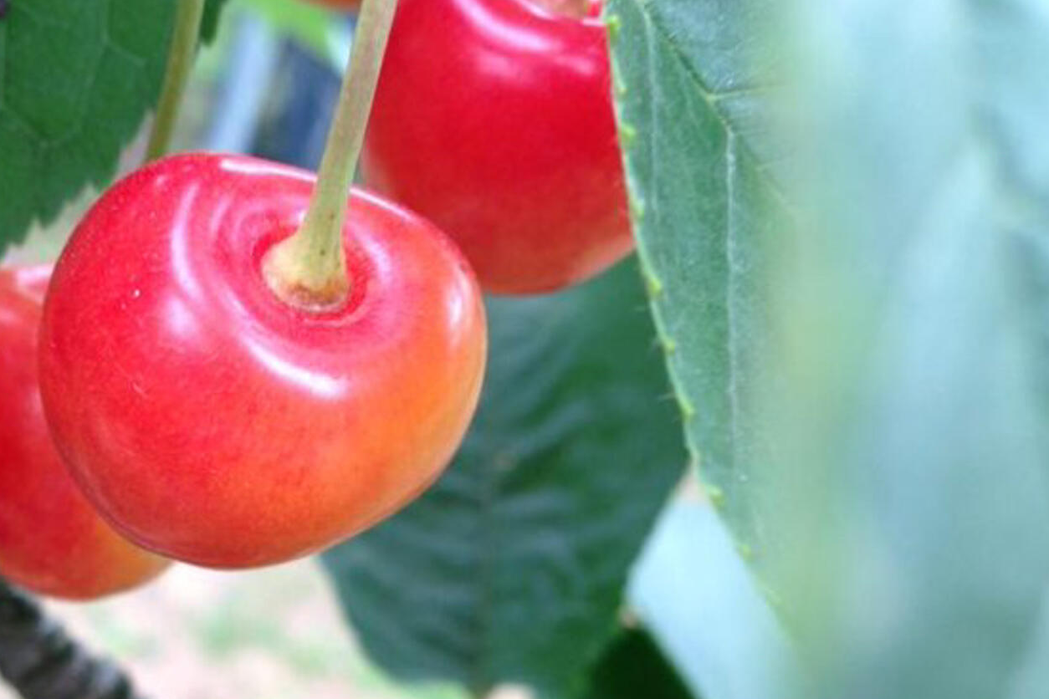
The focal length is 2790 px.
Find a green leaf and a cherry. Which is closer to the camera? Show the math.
Green leaf: at (528, 502), depth ≈ 22.6 cm
Cherry: at (253, 364), depth ≈ 14.0 cm
Comparison: 14.0 < 22.6
Closer: cherry
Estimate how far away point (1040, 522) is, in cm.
10.7
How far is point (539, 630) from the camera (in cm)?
22.9
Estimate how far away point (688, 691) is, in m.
0.24
